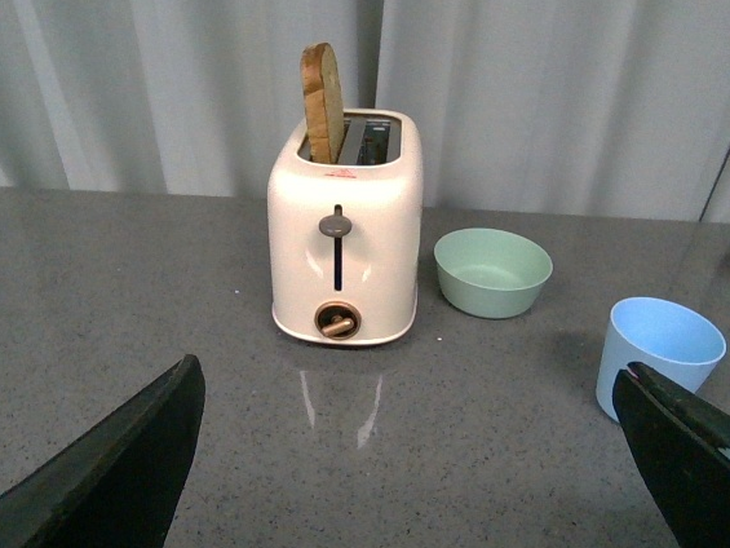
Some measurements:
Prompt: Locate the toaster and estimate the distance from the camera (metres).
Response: 344,241, 0.394 metres

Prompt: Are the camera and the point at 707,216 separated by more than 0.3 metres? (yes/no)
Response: Yes.

